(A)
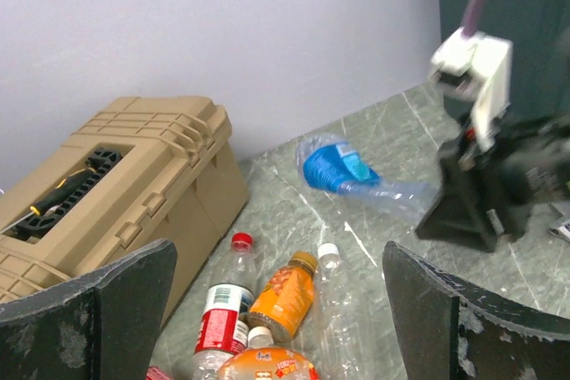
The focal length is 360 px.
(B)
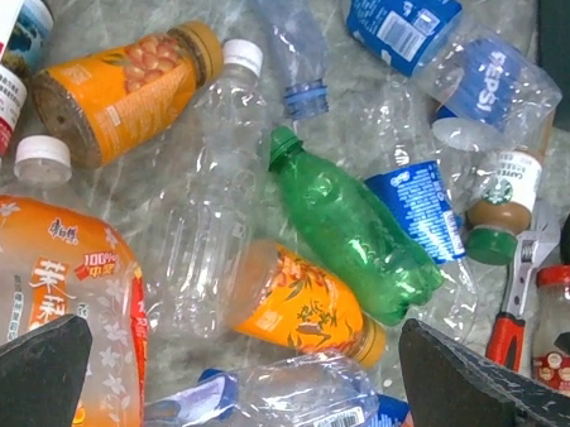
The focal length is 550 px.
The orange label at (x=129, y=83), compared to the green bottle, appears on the left side in the image.
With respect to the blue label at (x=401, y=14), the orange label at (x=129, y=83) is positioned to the left in the frame.
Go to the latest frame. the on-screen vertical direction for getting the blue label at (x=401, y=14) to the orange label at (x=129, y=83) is down
